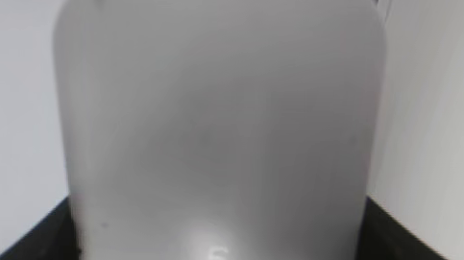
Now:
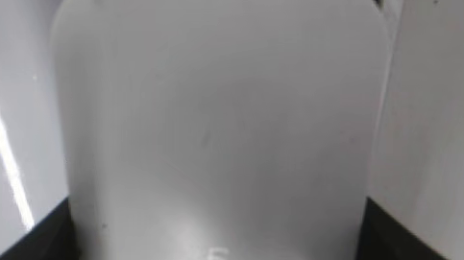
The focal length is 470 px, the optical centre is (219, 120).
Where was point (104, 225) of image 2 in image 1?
moved
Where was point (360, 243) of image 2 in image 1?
on the gripper
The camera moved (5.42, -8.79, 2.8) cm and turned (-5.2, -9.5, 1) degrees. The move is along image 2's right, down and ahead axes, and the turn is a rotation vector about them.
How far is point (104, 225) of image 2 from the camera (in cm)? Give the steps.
Same point in image 1: it moved, so can't triangulate
Depth by eye ≈ 9.9 cm
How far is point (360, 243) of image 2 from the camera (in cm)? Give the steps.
Same point in image 1: it moves with the camera, so can't triangulate
Depth by eye ≈ 9.7 cm
